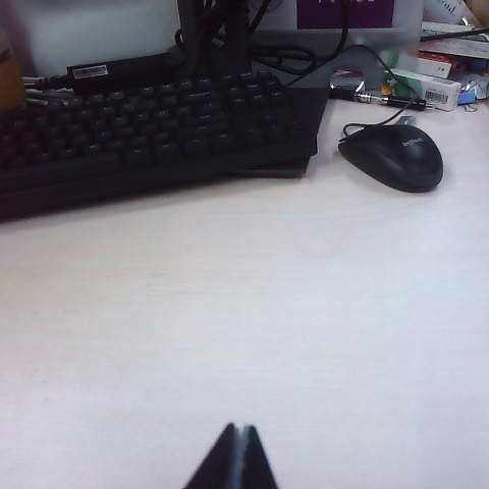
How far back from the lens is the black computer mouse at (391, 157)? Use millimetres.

389 millimetres

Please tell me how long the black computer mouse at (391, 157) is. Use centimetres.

8.9 centimetres

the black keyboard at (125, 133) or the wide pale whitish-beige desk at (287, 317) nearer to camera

The wide pale whitish-beige desk

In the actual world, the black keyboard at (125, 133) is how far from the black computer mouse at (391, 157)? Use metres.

0.230 metres

